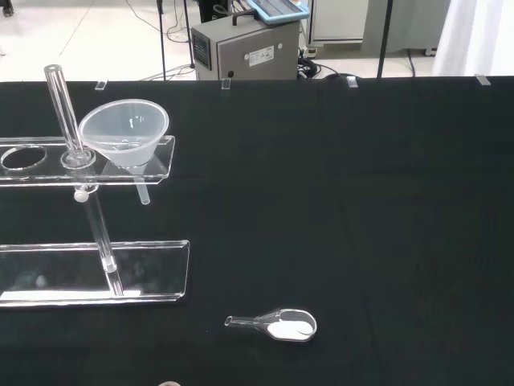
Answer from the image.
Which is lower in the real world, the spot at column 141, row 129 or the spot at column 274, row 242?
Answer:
the spot at column 274, row 242
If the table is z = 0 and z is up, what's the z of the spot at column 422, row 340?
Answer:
about 0.0 in
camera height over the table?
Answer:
about 19.4 in
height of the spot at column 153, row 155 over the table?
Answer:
about 7.4 in
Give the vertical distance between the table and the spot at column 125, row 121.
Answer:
about 8.5 in
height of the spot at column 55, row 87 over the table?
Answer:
about 10.4 in
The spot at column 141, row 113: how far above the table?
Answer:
about 8.8 in
